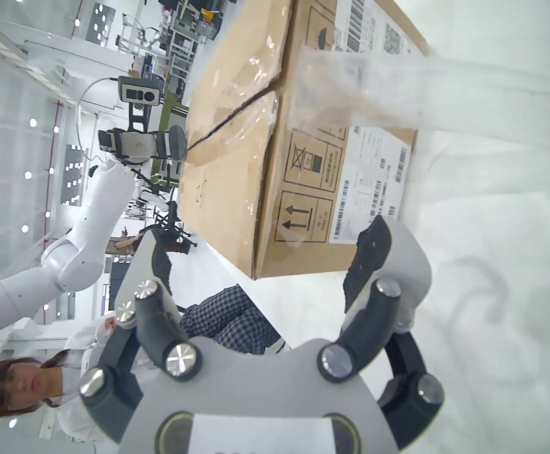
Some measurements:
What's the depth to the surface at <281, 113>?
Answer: Approximately 118 mm
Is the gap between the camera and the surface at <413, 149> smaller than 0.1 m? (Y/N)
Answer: N
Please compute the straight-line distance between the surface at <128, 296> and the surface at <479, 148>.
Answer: Approximately 263 mm
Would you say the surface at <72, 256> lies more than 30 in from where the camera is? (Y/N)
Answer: N
